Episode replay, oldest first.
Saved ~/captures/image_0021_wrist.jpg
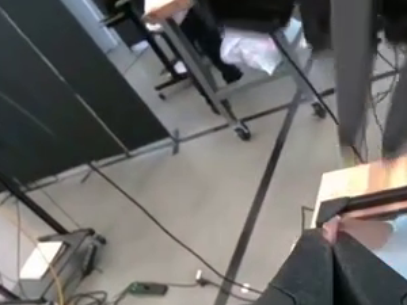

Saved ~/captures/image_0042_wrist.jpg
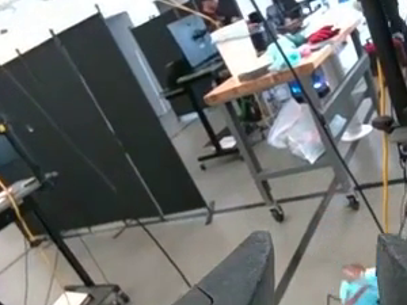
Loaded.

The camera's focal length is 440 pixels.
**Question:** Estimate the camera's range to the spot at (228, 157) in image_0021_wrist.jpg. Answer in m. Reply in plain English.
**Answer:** It's roughly 3.14 m from the lens.

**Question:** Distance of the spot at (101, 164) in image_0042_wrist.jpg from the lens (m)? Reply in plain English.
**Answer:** The spot at (101, 164) in image_0042_wrist.jpg sits about 3.96 m away.

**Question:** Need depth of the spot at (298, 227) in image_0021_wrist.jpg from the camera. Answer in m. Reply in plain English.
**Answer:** It's 2.12 m away.

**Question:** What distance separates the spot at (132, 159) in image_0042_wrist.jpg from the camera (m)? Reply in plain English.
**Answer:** It's 3.79 m away.

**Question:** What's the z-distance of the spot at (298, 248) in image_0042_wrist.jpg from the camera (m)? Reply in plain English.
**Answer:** I'd say 2.70 m.

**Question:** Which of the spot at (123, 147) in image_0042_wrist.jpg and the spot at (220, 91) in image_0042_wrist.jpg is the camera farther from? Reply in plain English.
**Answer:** The spot at (123, 147) in image_0042_wrist.jpg is more distant.

